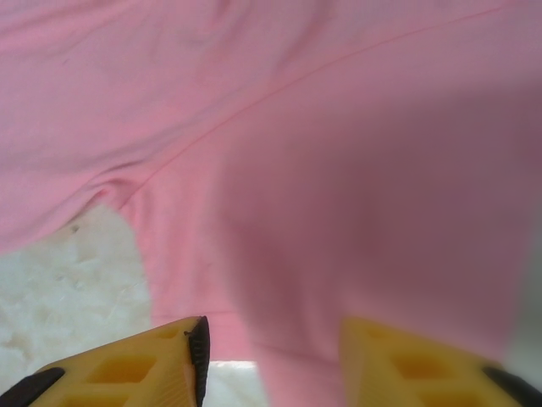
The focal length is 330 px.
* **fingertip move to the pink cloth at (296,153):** Right by 1 cm, up by 3 cm and forward by 8 cm.
